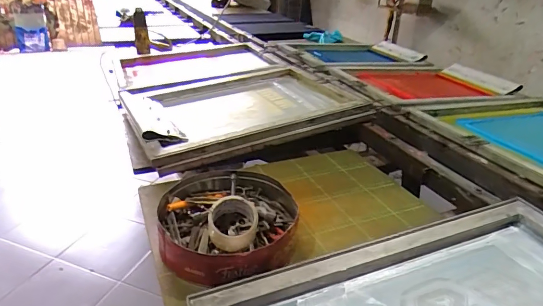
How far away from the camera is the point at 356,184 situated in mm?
918

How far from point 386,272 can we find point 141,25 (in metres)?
1.706

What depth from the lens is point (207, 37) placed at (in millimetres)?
2450

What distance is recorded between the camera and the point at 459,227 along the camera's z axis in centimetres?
70.2

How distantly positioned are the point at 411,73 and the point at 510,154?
798 mm

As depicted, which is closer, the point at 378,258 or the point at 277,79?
the point at 378,258

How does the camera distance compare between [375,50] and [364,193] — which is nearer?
[364,193]

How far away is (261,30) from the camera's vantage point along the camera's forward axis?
2.791m

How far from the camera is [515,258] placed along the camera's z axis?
658 mm

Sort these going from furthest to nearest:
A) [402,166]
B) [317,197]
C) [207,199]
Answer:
[402,166]
[317,197]
[207,199]

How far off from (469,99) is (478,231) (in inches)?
30.63

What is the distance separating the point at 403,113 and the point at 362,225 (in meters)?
0.525

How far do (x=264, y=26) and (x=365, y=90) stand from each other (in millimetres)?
1614

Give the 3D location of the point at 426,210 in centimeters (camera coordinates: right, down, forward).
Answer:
(35.2, 13.0, 87.3)

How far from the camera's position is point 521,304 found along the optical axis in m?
0.579

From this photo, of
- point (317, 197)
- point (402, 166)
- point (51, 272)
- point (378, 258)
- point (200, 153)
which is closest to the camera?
point (378, 258)

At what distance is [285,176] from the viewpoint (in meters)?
0.934

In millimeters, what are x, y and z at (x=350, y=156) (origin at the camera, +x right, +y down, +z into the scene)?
(213, 8, 1045)

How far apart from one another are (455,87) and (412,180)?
714 mm

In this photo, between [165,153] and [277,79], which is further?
[277,79]

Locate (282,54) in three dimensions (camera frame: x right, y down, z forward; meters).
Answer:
(0.054, -0.471, 1.846)

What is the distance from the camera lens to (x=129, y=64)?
1.739 meters

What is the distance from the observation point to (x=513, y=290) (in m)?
0.601
